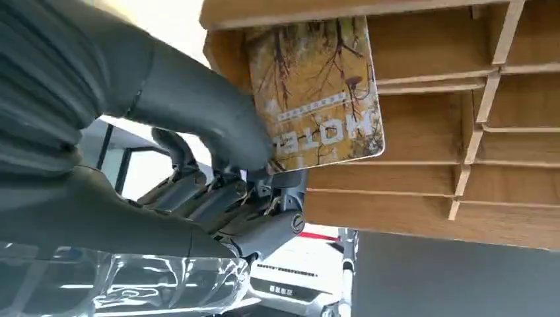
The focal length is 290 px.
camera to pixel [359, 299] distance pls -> 268 millimeters or so.
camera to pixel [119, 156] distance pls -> 3711 millimeters or so.
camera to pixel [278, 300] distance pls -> 7722 millimeters or so.
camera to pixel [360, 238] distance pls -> 293 millimeters or so.
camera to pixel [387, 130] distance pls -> 169 millimeters or so.
